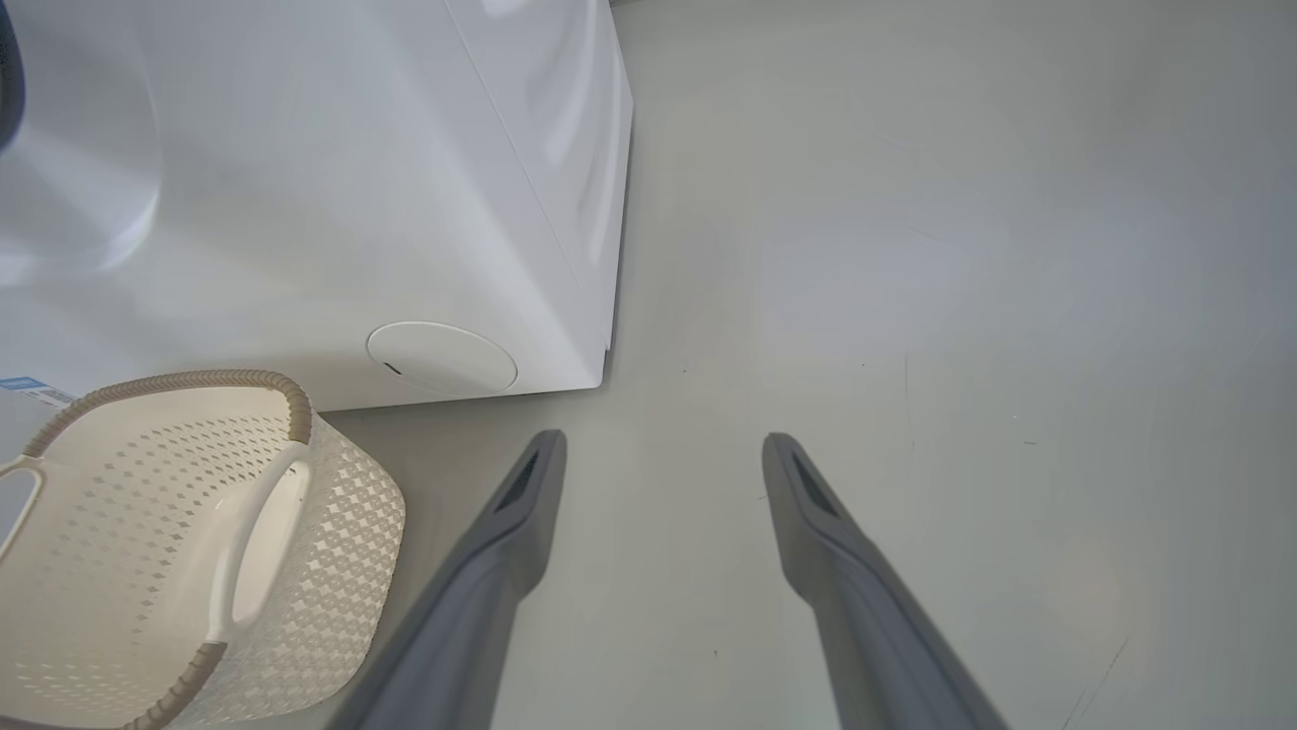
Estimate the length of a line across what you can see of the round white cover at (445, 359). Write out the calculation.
True size ≈ 10.7 cm
Edges: (367, 340), (516, 377)
Size in the image = √((516 - 367)² + (377 - 340)²) = 154 px
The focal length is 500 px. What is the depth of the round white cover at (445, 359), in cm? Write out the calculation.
Distance = focal length × true size / size in the image = 500 × 10.7 / 154 = 34.7 cm
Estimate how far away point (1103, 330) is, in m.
0.35
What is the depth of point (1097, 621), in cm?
26.2
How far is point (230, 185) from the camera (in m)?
0.23
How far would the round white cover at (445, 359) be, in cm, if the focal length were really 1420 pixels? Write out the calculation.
Distance = focal length × true size / size in the image = 1420 × 10.7 / 154 = 98.7 cm
